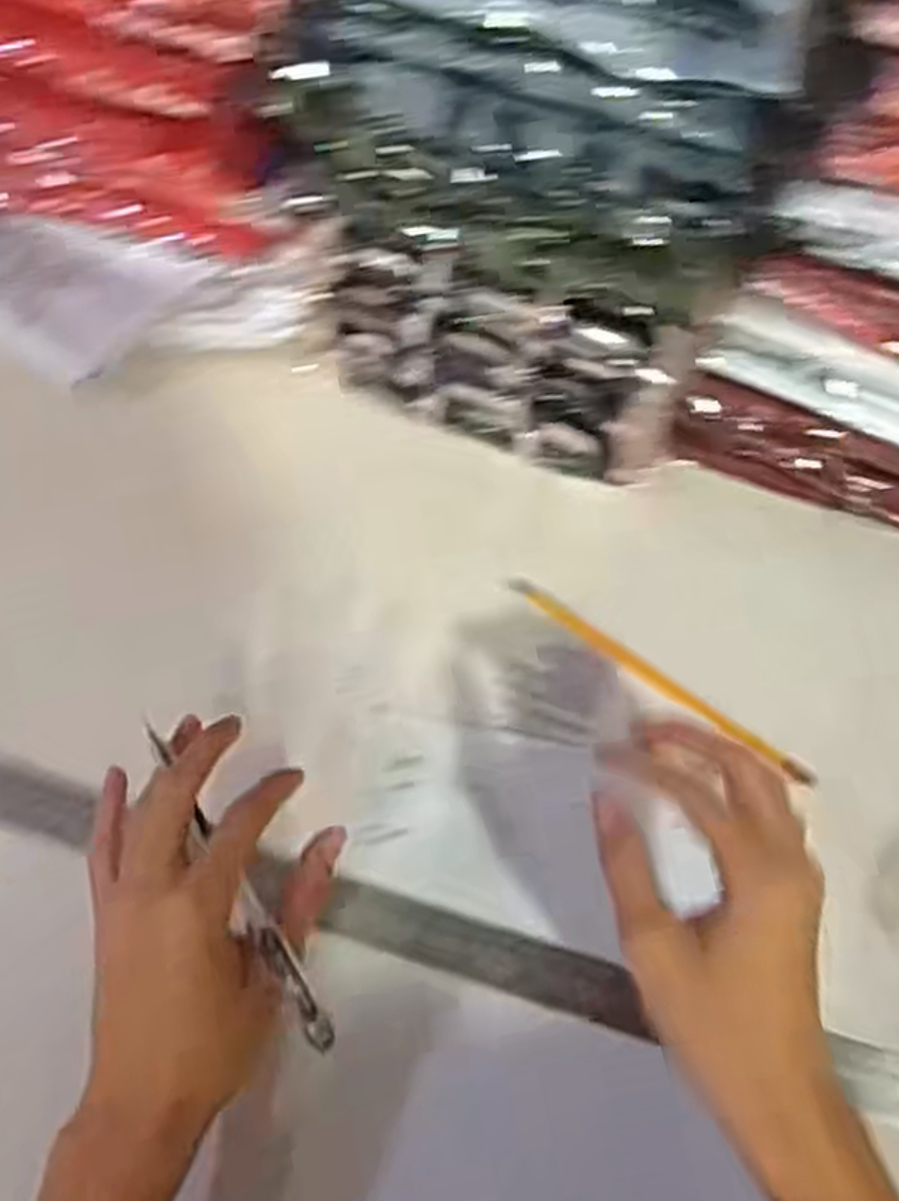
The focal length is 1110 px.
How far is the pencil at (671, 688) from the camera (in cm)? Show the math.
Edge pixels: (510, 584), (809, 788)
Real size across the view: about 19.7 cm
Size in pixels = sqrt((809 - 510)^2 + (788 - 584)^2) = 362 px
Depth = focal length * real size / size in pixels = 1110 * 19.7 / 362 = 60.4 cm
